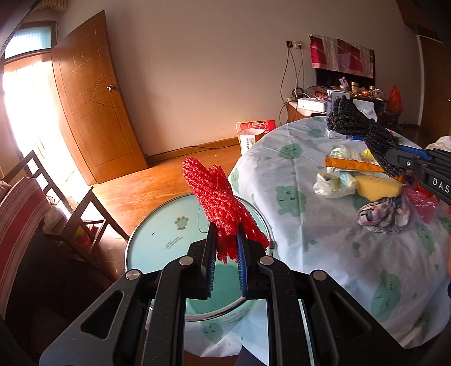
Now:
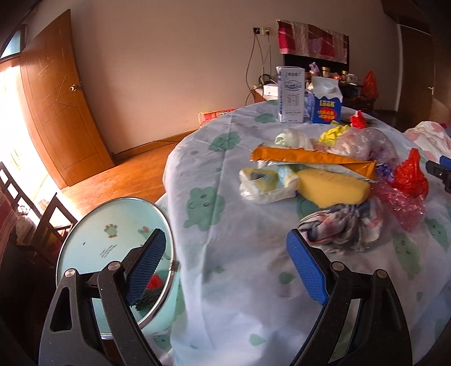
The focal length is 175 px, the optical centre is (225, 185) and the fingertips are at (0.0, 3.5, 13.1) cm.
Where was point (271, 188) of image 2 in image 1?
[338, 187]
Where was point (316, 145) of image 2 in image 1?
[363, 158]
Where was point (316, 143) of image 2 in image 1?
[363, 157]
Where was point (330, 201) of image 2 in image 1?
[378, 196]
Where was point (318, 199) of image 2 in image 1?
[369, 195]
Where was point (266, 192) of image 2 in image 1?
[337, 189]
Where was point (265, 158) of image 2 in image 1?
[334, 165]
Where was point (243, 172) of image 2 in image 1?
[319, 175]
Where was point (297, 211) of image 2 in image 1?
[353, 204]
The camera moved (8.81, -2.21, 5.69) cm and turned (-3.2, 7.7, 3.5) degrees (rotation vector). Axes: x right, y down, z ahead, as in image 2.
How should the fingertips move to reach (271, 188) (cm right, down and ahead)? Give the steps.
In image 1: (338, 187)
Lens distortion: too large to triangulate
Depth by eye ≈ 18.2 cm
Right of the camera = (x - centre x) * depth / focal length = (271 - 225) * 18.2 / 175 = 4.8 cm
Down from the camera = (y - centre y) * depth / focal length = (188 - 185) * 18.2 / 175 = 0.3 cm
From the fingertips = (right, down, depth) - fingertips = (4.8, 0.3, 18.2) - (0.0, 3.5, 13.1) = (4.8, -3.2, 5.1) cm
If I closed now, would that point be between the fingertips? no
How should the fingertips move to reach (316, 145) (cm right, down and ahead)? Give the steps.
In image 1: (363, 158)
Lens distortion: too large to triangulate
Depth by eye ≈ 21.0 cm
Right of the camera ≈ 12.4 cm
Down from the camera ≈ -5.4 cm
From the fingertips = (right, down, depth) - fingertips = (12.4, -5.4, 21.0) - (0.0, 3.5, 13.1) = (12.4, -8.9, 7.9) cm
If I closed now, would that point be between the fingertips? no
